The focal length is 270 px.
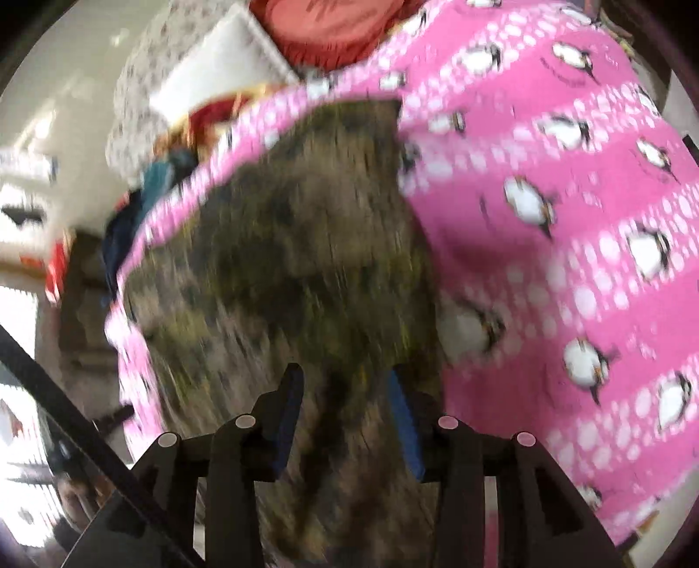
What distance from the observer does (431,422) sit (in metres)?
0.077

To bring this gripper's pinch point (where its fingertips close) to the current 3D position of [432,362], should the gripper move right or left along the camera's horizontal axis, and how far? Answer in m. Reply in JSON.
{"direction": "right", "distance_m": 0.058}

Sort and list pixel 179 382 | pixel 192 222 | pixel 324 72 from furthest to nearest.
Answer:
1. pixel 324 72
2. pixel 179 382
3. pixel 192 222

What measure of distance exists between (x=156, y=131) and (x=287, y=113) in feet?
2.134

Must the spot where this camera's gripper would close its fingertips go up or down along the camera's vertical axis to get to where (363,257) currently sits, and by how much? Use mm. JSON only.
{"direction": "up", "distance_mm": 66}

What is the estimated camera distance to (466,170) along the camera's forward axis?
159mm

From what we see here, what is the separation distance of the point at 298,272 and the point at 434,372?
12.4 centimetres

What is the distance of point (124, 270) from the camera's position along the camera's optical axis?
20.87 inches

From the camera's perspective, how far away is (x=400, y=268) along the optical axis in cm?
17.4

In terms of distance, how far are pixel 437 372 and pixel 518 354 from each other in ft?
0.206

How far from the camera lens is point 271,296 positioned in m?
0.236

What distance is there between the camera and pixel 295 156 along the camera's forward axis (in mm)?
179

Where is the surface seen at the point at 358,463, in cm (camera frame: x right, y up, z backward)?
(1.1, -13.4, -19.1)

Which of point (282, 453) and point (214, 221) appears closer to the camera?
point (282, 453)

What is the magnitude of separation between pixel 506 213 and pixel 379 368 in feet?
0.486

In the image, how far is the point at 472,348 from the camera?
0.563 ft

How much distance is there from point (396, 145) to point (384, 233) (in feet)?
0.220

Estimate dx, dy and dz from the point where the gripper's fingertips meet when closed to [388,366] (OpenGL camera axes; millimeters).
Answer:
(30, -11, -58)

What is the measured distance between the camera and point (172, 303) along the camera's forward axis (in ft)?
0.920

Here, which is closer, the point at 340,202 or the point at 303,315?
the point at 340,202

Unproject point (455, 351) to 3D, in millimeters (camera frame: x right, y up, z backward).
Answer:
(77, -36, -175)

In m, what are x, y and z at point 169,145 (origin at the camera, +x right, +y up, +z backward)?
(-0.493, 0.436, -0.542)

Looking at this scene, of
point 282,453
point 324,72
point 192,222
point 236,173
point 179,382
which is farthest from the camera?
point 324,72

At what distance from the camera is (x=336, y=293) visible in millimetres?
197

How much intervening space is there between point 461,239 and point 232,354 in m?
0.261

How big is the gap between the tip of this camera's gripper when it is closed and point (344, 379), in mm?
77
